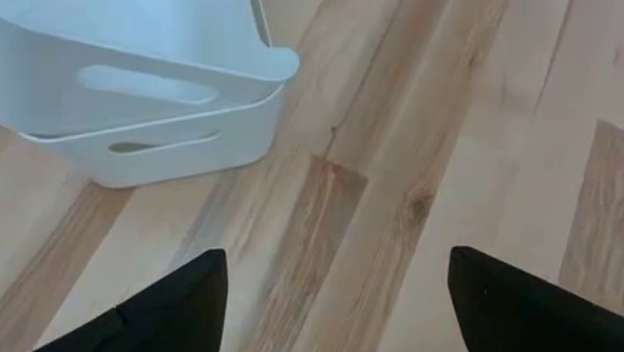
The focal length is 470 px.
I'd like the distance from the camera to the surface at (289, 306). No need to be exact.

approx. 0.27 meters

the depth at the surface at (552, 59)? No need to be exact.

approx. 0.36 meters

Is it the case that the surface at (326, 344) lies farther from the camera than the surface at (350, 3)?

no

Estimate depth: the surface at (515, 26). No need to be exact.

approx. 0.37 meters

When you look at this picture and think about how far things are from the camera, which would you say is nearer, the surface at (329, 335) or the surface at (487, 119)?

the surface at (329, 335)

